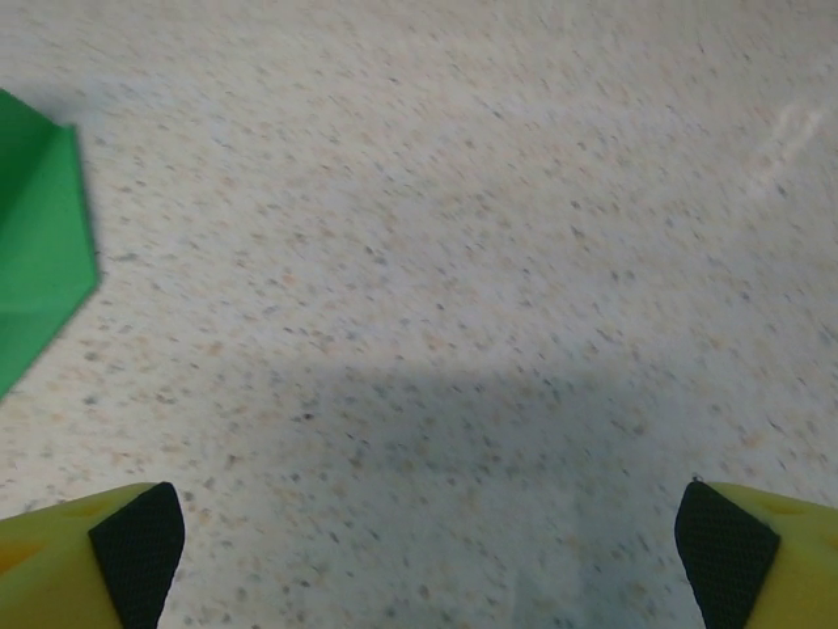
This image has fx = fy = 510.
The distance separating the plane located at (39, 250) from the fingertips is 19.8 cm.
